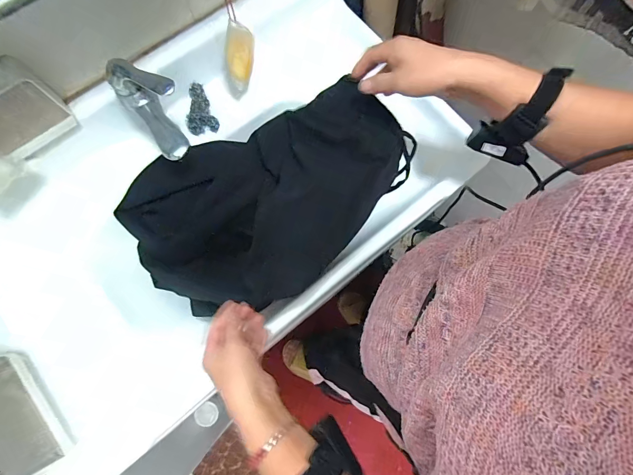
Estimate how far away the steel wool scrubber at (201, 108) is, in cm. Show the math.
Opposite edges: (193, 82), (216, 132)
True span: about 9.7 cm
Apparent span = sqrt((216 - 193)^2 + (132 - 82)^2) = 55 px
Focal length: about 330 px
Depth = focal length * true span / apparent span = 330 * 9.7 / 55 = 58.2 cm
